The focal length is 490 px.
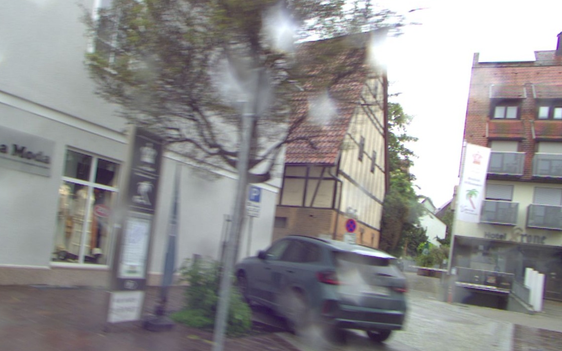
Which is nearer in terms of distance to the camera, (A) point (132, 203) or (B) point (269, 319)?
(A) point (132, 203)

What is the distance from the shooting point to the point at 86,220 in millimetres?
9171

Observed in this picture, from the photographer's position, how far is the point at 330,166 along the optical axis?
61.1 ft

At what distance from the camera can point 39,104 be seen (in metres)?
8.10

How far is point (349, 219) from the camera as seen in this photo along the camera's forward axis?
1991cm

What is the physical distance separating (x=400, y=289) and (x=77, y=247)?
6341mm

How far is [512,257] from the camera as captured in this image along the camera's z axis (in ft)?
105

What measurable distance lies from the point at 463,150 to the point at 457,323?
1515 centimetres

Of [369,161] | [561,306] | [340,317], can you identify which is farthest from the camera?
[561,306]

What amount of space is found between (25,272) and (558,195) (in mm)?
30371

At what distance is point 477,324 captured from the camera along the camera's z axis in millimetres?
14406

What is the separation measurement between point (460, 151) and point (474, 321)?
65.2ft

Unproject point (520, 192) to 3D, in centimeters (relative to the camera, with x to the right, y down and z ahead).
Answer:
(1419, 113, 3086)

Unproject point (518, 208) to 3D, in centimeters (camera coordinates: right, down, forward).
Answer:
(1348, 195, 2951)

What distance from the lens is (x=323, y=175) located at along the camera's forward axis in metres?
20.2

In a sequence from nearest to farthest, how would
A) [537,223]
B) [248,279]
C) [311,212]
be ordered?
[248,279] < [311,212] < [537,223]

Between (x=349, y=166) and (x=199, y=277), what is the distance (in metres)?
14.1

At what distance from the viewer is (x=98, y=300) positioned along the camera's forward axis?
7806 mm

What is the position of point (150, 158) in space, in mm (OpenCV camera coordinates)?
(-1752, -223, 6406)

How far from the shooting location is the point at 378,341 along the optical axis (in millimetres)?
8457

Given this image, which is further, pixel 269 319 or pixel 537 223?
pixel 537 223

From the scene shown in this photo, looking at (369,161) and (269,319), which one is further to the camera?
(369,161)

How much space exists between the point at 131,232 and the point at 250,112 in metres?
2.23
